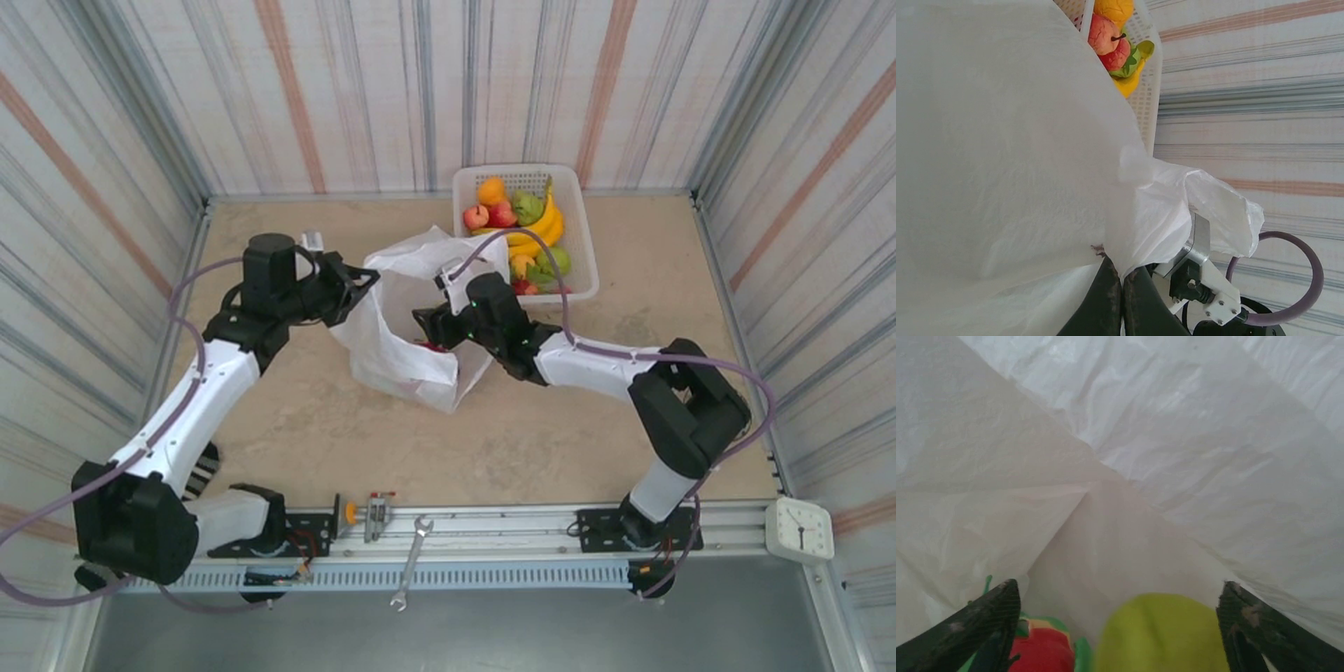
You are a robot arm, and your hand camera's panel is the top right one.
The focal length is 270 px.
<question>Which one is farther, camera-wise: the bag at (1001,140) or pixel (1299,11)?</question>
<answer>pixel (1299,11)</answer>
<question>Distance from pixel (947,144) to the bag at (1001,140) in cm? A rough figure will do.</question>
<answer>5 cm</answer>
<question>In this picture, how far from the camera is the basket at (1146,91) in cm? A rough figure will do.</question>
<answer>54 cm</answer>
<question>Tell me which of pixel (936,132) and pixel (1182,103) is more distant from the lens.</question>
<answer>pixel (1182,103)</answer>
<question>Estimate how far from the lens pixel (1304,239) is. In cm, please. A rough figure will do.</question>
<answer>67 cm</answer>
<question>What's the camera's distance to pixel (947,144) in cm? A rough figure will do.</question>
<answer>24 cm</answer>
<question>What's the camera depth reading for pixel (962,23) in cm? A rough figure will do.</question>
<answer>25 cm</answer>
